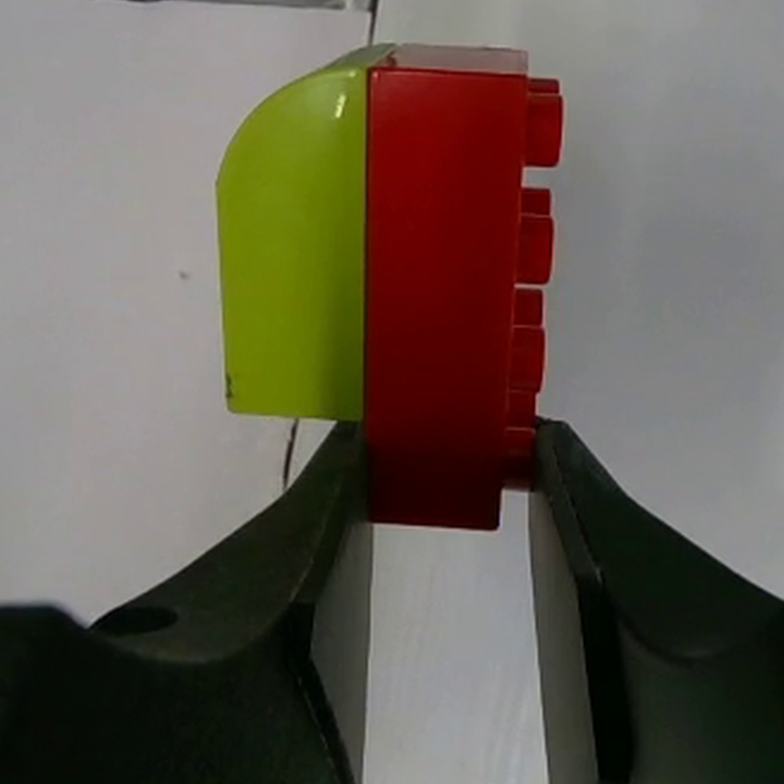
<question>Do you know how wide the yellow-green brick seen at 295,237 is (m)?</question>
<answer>0.019 m</answer>
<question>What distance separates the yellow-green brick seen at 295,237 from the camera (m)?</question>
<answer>0.120 m</answer>
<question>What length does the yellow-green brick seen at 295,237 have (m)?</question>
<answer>0.045 m</answer>
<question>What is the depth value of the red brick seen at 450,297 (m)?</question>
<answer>0.120 m</answer>
